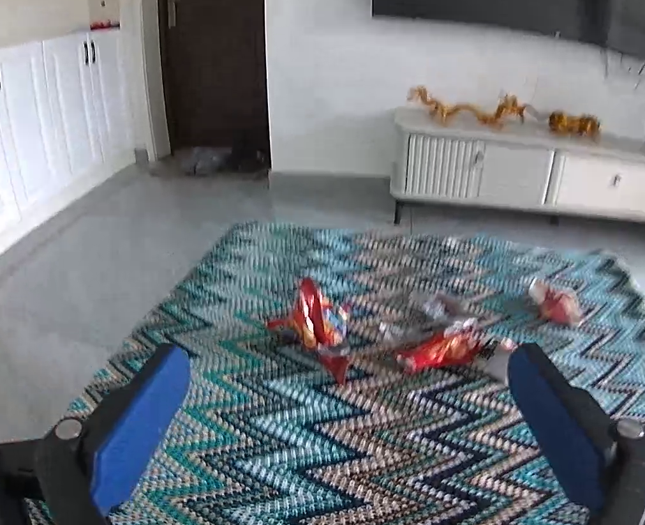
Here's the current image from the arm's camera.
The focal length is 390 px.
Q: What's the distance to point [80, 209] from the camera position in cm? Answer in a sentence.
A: The camera is 187.8 cm from point [80, 209].
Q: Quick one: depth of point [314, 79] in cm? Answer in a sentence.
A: It's roughly 158.1 cm from the lens.
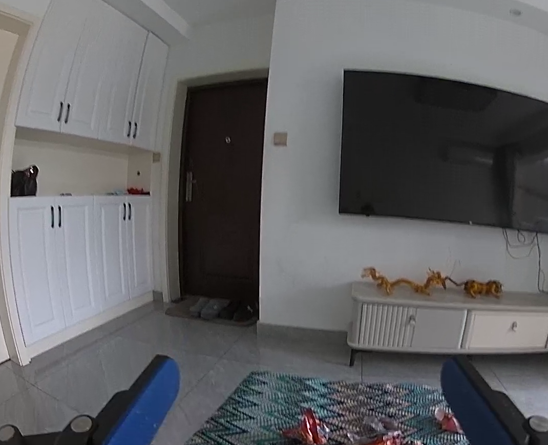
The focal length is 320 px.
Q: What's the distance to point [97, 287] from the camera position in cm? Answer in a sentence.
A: The camera is 197.3 cm from point [97, 287].
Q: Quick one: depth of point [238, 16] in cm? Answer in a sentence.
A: It's roughly 234.8 cm from the lens.
